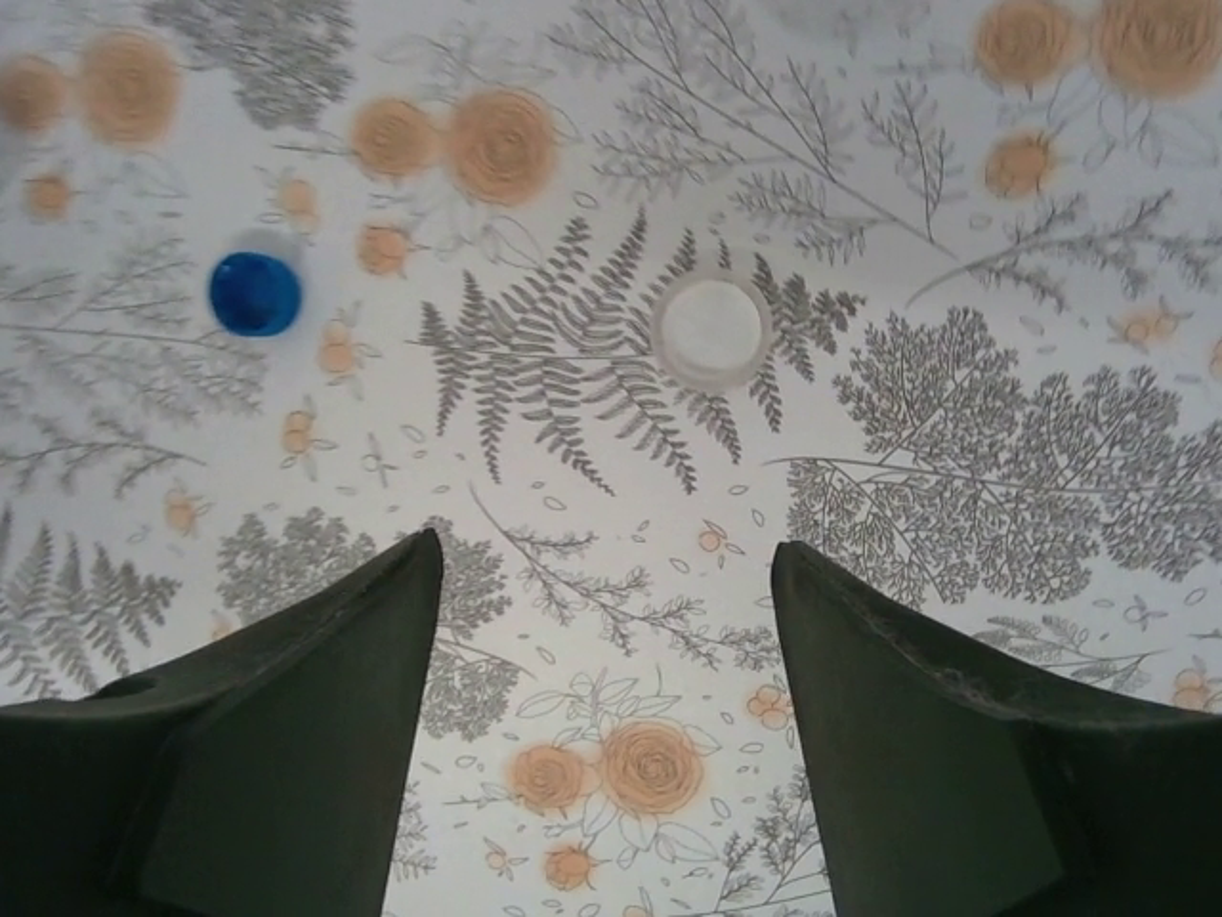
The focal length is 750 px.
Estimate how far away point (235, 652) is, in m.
0.086
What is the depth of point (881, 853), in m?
0.088
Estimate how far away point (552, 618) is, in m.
0.286
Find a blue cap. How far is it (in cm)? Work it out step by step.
Pixel: (252, 287)
Opposite edges: (210, 294), (300, 294)
Size in pixels = 300 - 210 = 90 px
Actual size: about 3.3 cm
Distance from the camera = focal length * actual size / size in pixels = 750 * 3.3 / 90 = 27.5 cm
